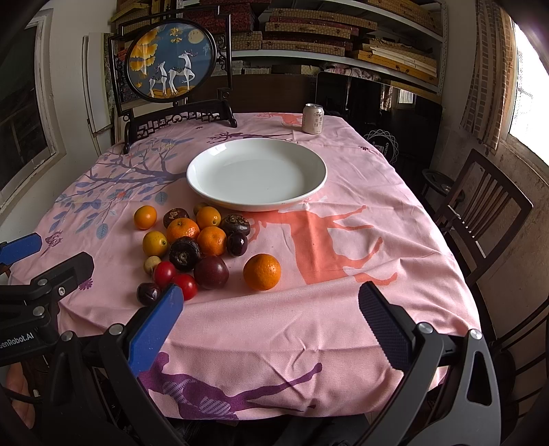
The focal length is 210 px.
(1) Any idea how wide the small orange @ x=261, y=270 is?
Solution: 0.039 meters
